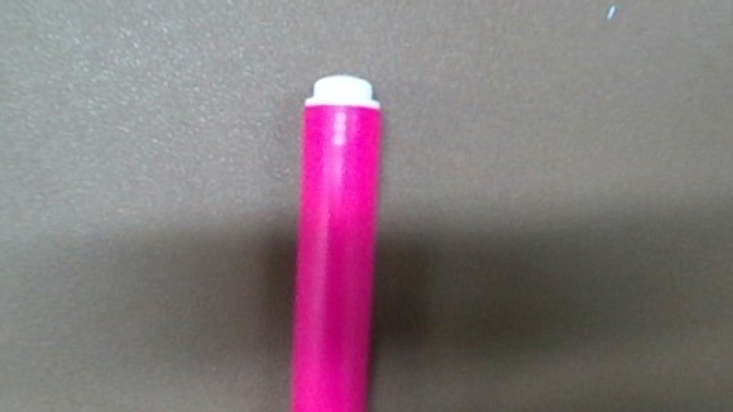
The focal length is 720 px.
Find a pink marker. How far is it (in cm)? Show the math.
Position in the image: (340, 159)
Opposite edges: (296, 316), (370, 319)
Size in the image = sqrt((370 - 296)^2 + (319 - 316)^2) = 74 px
True size ≈ 1.4 cm
Depth = focal length * true size / size in the image = 720 * 1.4 / 74 = 13.6 cm
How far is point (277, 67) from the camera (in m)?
0.150
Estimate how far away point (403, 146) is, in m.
0.152
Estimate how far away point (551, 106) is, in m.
0.154
